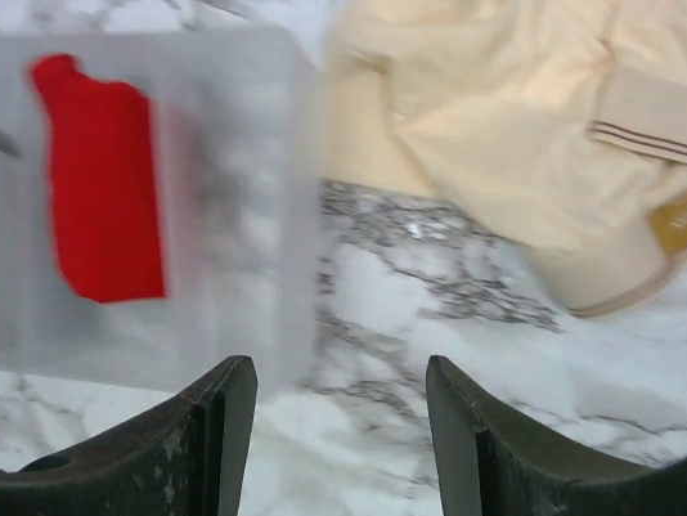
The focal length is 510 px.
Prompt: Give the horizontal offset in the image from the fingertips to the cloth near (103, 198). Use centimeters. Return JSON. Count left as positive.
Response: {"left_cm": 12.2}

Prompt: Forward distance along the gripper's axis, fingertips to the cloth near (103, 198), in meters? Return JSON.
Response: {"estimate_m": 0.120}

